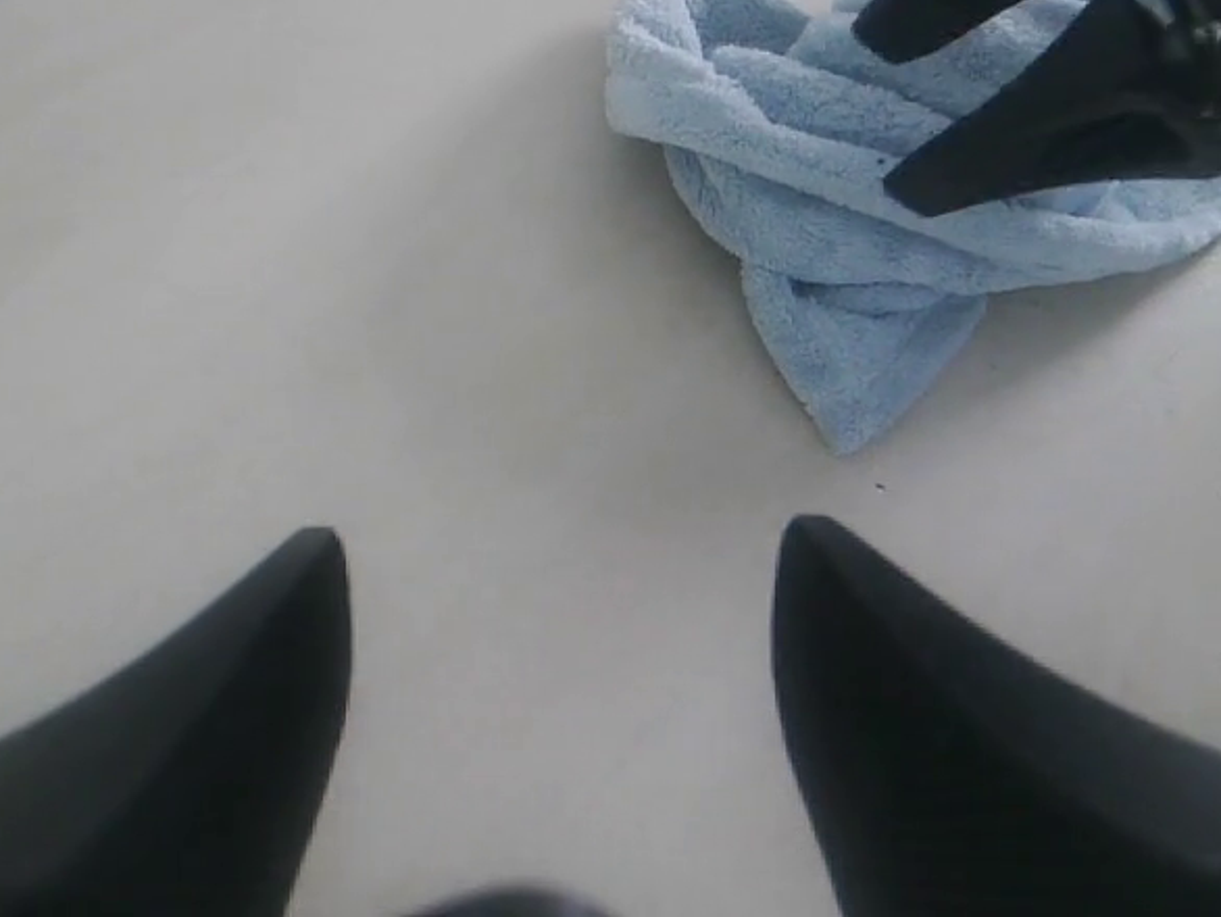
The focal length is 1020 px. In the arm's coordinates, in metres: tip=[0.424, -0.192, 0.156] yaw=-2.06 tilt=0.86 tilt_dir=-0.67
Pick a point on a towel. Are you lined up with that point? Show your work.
Towel: at (842, 307)
Going straight down, the gripper lands at: (430, 793)
Offset right in the picture ≈ 0.131 m
Offset up in the picture ≈ 0.157 m
Picture right, in the arm's axes = (cos(yaw), sin(yaw)) = (cos(-2.06), sin(-2.06)) = (-0.470, -0.883)
Picture up, in the arm's axes = (-sin(yaw), cos(yaw)) = (0.883, -0.470)
Move = offset right × picture right + offset up × picture up = 0.131 × (-0.470, -0.883) + 0.157 × (0.883, -0.470) = (0.077, -0.189) m
Goal = tip + move = (0.424, -0.192) + (0.077, -0.189) = (0.501, -0.381) m
Distance to move = √(0.077² + (-0.189)²) = 0.204 m
Lined up (within 0.02 m)? 0.204 ≥ 0.02, so no
